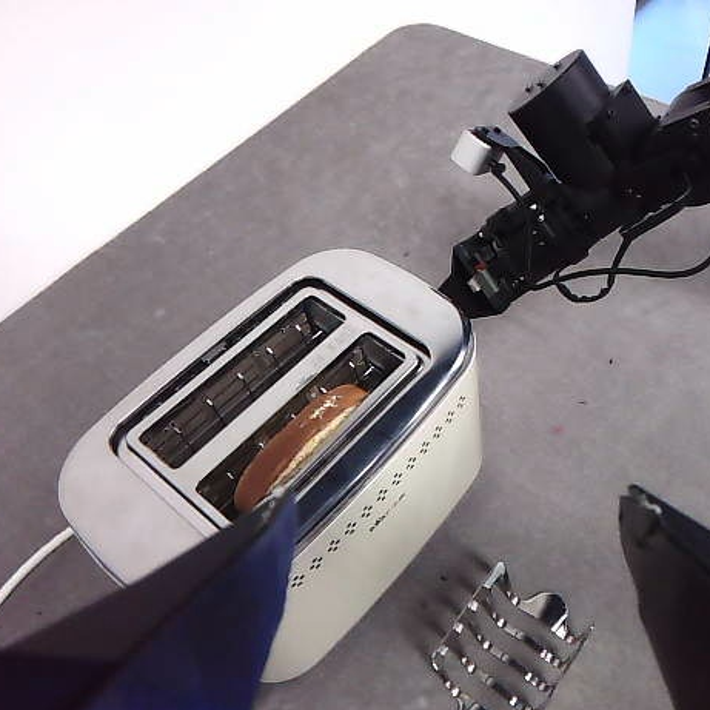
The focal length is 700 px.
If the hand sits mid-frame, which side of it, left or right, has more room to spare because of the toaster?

Right

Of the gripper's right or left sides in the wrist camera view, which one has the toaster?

Left

